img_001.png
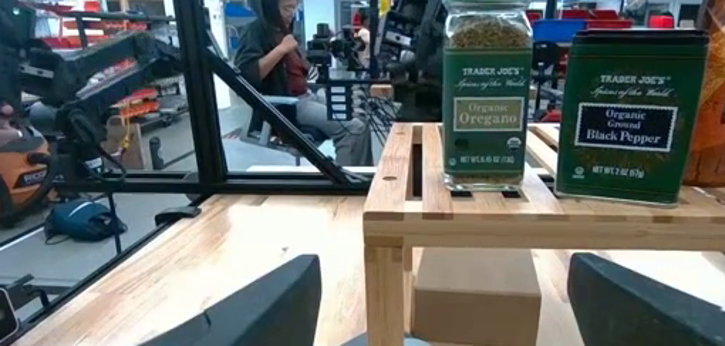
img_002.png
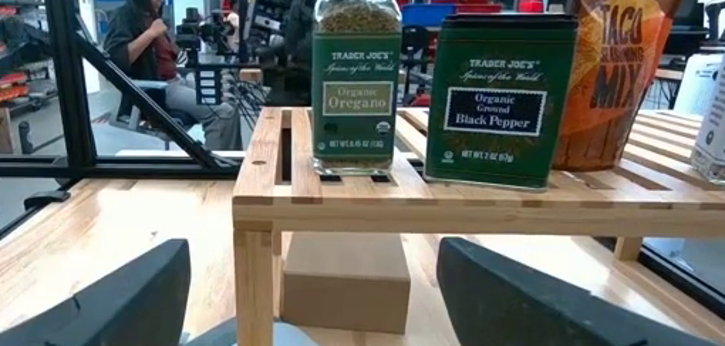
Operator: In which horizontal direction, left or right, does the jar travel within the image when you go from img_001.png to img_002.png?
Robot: Left
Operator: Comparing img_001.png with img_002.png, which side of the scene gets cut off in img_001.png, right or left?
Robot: Right
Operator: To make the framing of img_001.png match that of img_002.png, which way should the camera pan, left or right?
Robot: Right
